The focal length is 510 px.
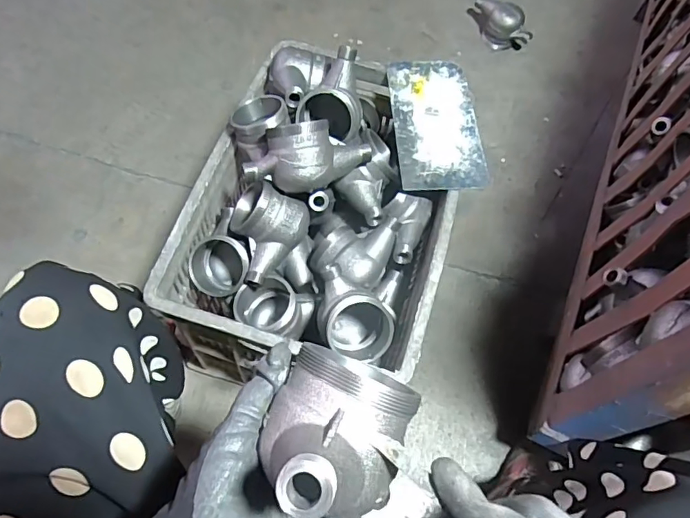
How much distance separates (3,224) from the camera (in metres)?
1.127

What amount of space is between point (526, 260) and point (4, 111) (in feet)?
4.585

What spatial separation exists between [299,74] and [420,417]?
0.594 m

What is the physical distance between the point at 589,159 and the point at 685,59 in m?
0.328

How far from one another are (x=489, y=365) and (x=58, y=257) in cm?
90.6

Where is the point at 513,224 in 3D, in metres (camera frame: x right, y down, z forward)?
(0.360, -0.073, 1.090)

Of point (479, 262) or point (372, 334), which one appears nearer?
point (372, 334)

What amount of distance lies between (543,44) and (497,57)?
0.550 feet

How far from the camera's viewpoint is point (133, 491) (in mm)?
365

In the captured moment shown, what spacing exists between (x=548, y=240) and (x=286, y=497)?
96.3 cm

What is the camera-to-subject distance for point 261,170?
0.656 metres

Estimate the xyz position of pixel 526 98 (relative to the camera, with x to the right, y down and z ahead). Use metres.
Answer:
(0.467, -0.412, 1.311)

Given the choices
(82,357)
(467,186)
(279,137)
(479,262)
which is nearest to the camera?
(82,357)

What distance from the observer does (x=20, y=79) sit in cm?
141.0

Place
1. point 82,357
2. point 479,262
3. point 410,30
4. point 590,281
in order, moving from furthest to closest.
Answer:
1. point 410,30
2. point 479,262
3. point 590,281
4. point 82,357

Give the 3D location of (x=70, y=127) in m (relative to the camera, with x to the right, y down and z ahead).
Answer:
(-0.706, -0.338, 1.280)

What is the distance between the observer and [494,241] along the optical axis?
3.495 feet

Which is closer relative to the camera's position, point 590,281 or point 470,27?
point 590,281

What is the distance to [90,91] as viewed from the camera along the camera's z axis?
51.92 inches

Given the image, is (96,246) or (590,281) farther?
(96,246)

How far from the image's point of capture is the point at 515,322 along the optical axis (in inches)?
37.51

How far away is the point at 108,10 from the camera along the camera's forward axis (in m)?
1.505

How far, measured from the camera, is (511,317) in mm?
959
